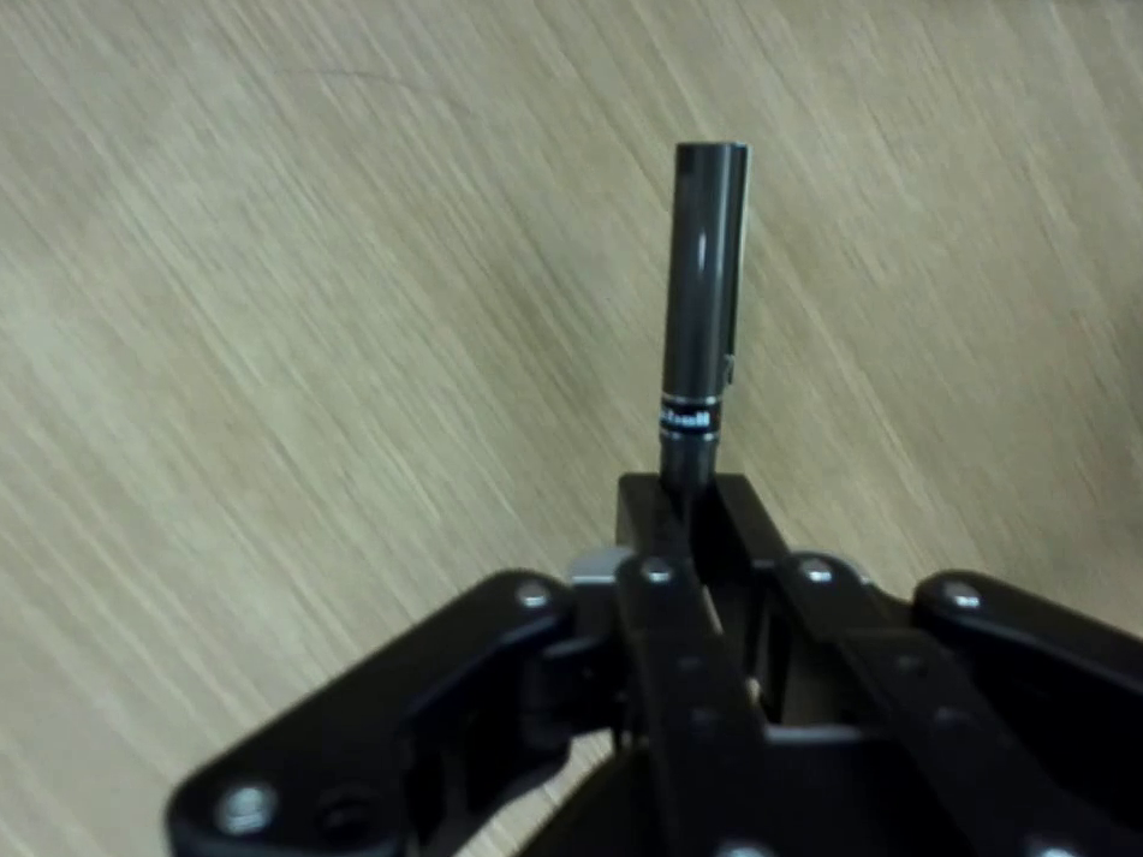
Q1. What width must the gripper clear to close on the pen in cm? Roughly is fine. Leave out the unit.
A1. 1

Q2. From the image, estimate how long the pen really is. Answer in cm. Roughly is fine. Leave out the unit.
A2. 6

